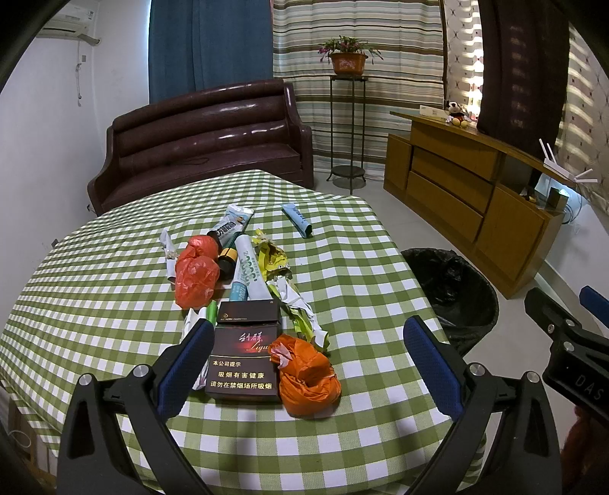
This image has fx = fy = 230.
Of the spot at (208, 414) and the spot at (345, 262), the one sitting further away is the spot at (345, 262).
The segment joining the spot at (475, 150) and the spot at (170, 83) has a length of 2488 mm.
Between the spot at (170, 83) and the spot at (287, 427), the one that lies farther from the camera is the spot at (170, 83).
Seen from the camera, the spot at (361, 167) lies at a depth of 1939 mm.
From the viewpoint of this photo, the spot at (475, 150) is 836 mm away.
